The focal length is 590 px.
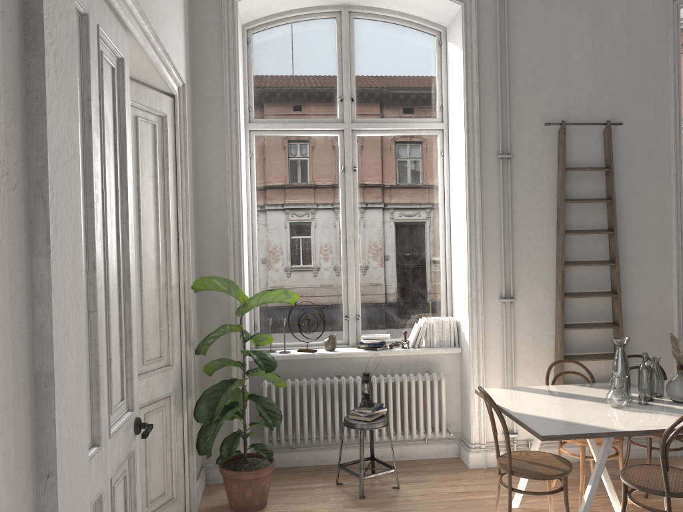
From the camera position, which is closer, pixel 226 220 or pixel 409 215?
pixel 226 220

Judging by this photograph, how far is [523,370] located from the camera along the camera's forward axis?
4.83 meters

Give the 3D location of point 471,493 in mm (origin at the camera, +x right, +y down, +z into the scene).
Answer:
(940, 1685, 4284)

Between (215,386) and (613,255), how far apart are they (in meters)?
3.31

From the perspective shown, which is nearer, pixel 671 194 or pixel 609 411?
pixel 609 411

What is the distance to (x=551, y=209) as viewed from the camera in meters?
4.84

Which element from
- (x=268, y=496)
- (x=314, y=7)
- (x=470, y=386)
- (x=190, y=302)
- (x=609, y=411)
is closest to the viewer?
(x=609, y=411)

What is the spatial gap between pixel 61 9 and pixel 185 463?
9.59 ft

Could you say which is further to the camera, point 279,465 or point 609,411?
point 279,465

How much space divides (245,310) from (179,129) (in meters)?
1.30

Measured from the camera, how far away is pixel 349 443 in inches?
196

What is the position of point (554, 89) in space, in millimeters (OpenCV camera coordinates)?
(1742, -1402, 4836)

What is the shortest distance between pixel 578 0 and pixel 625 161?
1.38 m

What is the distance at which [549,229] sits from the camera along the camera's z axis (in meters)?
4.84

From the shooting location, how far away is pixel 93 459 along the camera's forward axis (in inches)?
83.4

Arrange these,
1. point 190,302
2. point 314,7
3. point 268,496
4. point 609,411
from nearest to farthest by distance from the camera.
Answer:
point 609,411, point 190,302, point 268,496, point 314,7

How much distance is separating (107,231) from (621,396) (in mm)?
3043

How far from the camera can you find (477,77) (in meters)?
4.73

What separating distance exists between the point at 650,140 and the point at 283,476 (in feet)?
13.4

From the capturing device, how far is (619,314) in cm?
479

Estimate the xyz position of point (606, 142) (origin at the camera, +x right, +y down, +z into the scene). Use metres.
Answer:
(2.16, -0.97, 4.83)

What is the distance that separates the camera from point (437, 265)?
17.3 ft

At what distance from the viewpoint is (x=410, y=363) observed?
5.02 m
